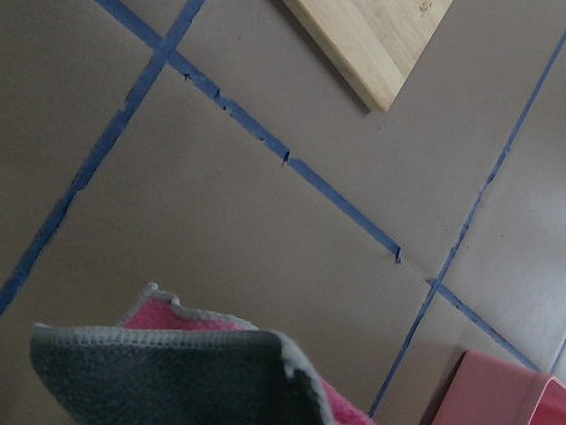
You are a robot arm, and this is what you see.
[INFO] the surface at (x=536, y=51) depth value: 63 cm
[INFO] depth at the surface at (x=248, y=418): 15 cm
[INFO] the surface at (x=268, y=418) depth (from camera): 15 cm
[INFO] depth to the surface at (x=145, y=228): 37 cm
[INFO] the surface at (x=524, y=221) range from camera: 70 cm
